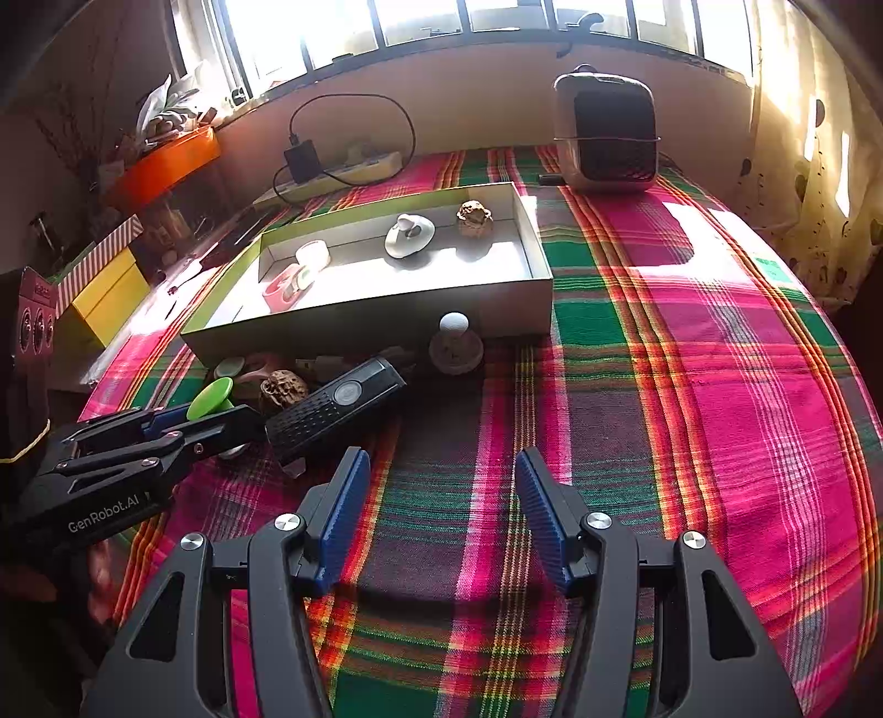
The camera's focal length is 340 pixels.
Question: Taking the small white-topped knob as the reference point, is the small heater to the right or to the left in the picture? Answer in JSON.
Answer: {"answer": "right"}

Question: In this wrist-camera image, is the small white-topped knob farther from the camera than the small heater or closer to it? Answer in JSON.
Answer: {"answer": "closer"}

Question: The small white-topped knob wider than 58 mm? Answer in JSON.
Answer: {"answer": false}

Question: Which way, up or down in the image, would the small heater have to slide to end up at the small white-topped knob? Answer in JSON.
Answer: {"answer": "down"}

